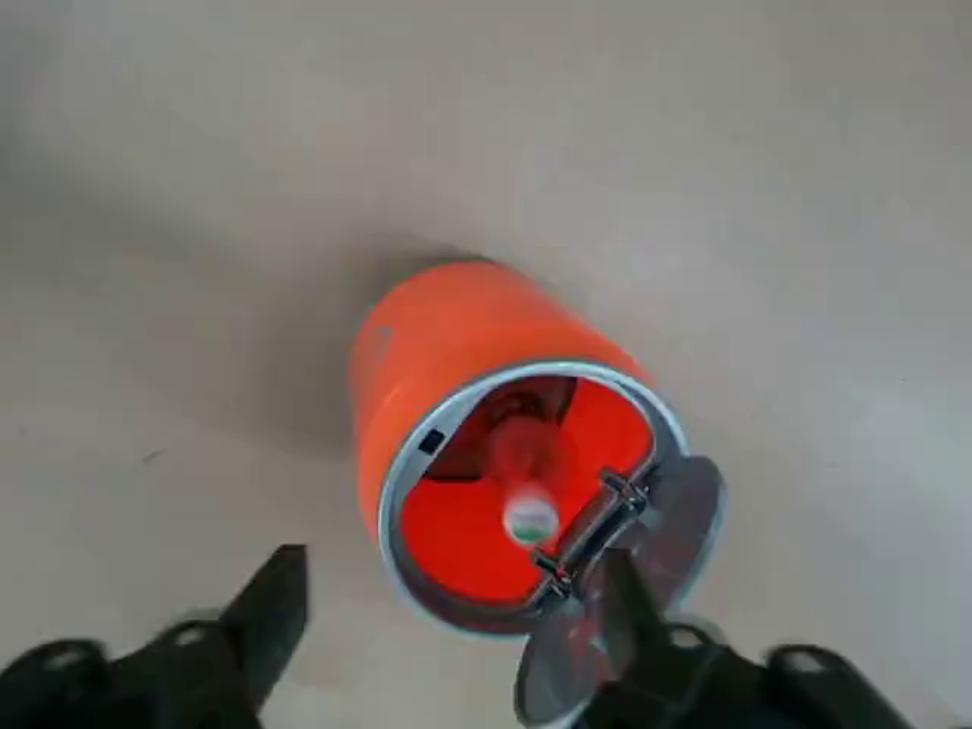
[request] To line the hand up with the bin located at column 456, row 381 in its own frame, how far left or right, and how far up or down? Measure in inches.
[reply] Left by 0.3 inches, up by 1.3 inches.
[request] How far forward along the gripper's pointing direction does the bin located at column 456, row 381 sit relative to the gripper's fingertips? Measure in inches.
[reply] Roughly 4.4 inches.
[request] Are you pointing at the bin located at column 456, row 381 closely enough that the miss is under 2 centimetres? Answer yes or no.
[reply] No.
